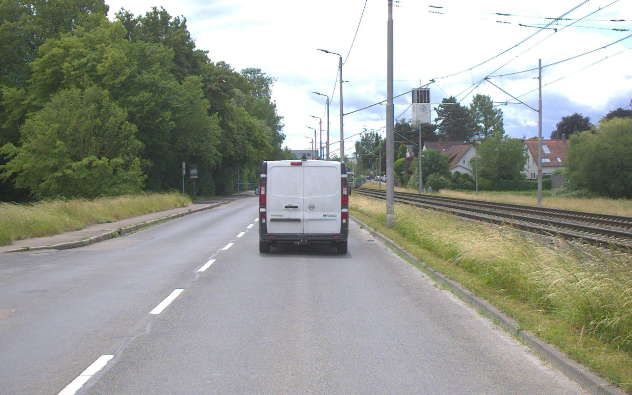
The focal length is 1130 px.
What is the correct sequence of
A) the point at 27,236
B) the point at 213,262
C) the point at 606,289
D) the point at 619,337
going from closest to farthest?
1. the point at 606,289
2. the point at 619,337
3. the point at 213,262
4. the point at 27,236

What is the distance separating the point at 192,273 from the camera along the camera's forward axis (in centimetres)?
1842

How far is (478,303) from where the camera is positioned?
46.4ft

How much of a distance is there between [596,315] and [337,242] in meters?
11.9

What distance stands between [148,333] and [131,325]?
74 centimetres

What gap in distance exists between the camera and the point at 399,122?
3195cm

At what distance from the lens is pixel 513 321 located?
1195 cm

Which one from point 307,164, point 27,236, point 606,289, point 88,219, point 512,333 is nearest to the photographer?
point 606,289

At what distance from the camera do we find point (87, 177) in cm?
7231

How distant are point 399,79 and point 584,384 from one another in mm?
23882

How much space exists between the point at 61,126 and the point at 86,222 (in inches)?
1450

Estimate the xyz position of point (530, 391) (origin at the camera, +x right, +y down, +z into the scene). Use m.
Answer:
(1.61, 1.46, 8.39)

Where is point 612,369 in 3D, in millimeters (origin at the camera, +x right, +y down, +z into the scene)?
(2225, 1307, 8414)

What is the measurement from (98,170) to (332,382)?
6386 cm

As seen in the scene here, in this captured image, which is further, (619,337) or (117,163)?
(117,163)

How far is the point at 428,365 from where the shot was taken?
9.58 meters

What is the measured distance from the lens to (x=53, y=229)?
103 feet

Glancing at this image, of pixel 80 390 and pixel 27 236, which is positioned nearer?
pixel 80 390

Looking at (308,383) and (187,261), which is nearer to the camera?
(308,383)

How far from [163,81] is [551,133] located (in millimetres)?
28657

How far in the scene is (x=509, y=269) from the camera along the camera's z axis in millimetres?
14327

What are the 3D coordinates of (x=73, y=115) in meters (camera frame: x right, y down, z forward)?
(-15.54, -5.00, 72.78)

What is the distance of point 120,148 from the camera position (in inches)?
3099
